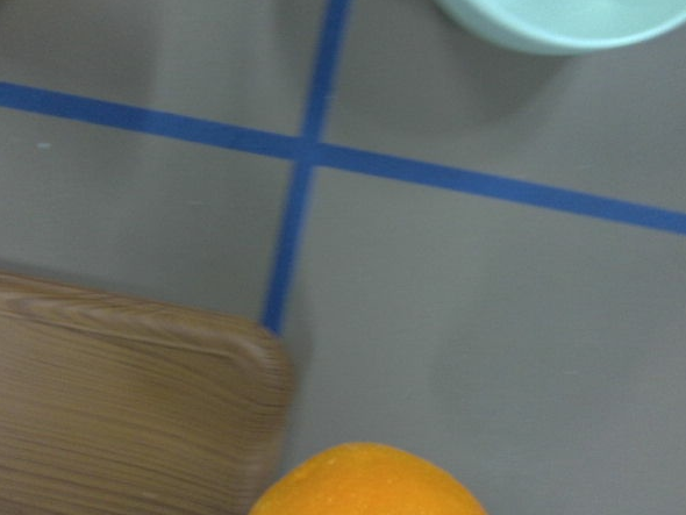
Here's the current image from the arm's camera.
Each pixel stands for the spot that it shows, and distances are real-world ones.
The distance of point x=119, y=351 from point x=652, y=242 is about 256 mm.
The distance between the lens and point x=652, y=242 is 269 mm.
From the lens, point x=8, y=80 is about 229 mm away.
Looking through the camera, point x=484, y=245 is about 260 mm away.
The range offset of point x=471, y=210 beyond point x=409, y=478 is 116 mm.
